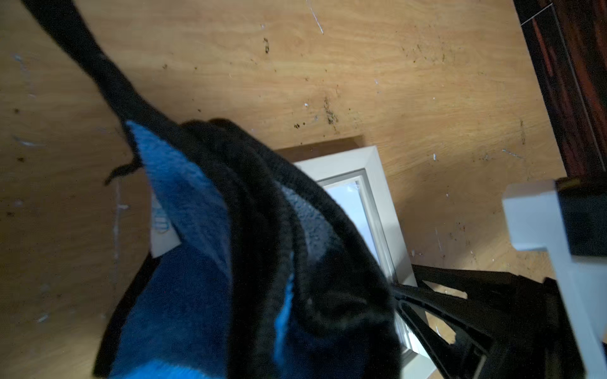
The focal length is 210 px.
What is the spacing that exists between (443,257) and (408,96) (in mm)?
179

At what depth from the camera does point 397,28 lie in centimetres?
26.1

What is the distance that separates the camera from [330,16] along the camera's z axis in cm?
21.8

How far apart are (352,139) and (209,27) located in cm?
14.7

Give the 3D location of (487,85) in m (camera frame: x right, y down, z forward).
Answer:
(0.284, -0.155, 0.335)

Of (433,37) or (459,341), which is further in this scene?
(433,37)

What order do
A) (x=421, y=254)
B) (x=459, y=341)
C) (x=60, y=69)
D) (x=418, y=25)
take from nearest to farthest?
(x=60, y=69), (x=459, y=341), (x=421, y=254), (x=418, y=25)

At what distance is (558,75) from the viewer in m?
0.429

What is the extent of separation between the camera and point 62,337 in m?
0.112

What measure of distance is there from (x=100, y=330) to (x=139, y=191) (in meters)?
0.074

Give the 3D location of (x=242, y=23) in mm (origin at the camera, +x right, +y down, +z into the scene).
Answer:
(-54, -130, 177)

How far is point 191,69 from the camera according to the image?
156 mm

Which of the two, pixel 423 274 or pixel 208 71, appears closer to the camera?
pixel 208 71

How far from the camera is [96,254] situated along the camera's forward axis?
0.121 metres

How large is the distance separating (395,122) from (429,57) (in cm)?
12.0

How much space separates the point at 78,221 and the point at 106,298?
0.044 m

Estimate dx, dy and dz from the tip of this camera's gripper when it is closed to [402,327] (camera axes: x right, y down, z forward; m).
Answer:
(0.084, 0.064, 0.093)

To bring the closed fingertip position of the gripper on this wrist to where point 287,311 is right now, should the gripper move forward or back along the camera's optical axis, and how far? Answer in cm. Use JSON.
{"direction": "back", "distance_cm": 3.2}

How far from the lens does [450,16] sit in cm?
31.7

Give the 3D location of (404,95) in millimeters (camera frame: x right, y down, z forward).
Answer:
(115, -104, 249)

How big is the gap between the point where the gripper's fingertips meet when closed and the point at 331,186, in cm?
10.6

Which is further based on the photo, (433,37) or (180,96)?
(433,37)

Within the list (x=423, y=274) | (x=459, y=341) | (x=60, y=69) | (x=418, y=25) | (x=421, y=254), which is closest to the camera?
(x=60, y=69)

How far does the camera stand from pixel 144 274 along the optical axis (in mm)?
125

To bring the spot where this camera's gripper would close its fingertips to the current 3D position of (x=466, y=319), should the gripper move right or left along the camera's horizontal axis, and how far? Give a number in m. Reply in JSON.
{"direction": "right", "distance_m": 0.103}

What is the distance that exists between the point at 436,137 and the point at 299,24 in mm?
198

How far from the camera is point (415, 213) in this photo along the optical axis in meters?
0.230
